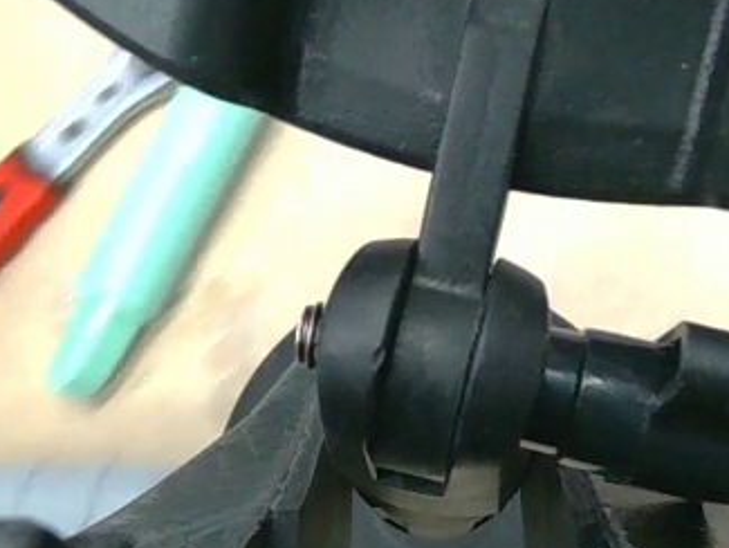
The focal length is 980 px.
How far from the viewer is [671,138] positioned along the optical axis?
0.286ft

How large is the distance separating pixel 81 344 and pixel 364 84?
28.6 centimetres

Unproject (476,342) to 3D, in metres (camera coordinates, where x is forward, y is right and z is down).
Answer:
(0.082, 0.010, 0.006)

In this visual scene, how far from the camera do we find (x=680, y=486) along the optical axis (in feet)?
0.278

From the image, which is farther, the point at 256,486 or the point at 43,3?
the point at 43,3

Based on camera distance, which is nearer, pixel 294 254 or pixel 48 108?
pixel 294 254

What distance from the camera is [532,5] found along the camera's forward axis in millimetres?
87

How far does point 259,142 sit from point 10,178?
101mm

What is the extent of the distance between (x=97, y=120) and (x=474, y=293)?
0.353 m

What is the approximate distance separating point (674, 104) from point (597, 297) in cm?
26.6

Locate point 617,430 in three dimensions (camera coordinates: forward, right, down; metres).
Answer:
(0.084, 0.022, 0.014)

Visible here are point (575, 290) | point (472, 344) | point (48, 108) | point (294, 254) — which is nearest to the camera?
point (472, 344)

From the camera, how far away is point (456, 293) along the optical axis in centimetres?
8.4

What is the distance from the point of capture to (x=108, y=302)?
360 millimetres

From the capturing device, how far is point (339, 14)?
0.311ft

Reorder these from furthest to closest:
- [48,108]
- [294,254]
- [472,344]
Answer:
[48,108] → [294,254] → [472,344]

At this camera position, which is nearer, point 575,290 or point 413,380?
point 413,380

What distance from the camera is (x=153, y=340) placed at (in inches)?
15.05

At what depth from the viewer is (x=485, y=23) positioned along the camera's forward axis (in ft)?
0.285

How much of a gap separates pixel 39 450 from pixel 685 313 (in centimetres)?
24.4

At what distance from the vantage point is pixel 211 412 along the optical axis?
0.366 meters

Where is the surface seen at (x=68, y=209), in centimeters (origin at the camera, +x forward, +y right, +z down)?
(41.1, -12.0, -2.6)

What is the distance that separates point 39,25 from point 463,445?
0.415 meters
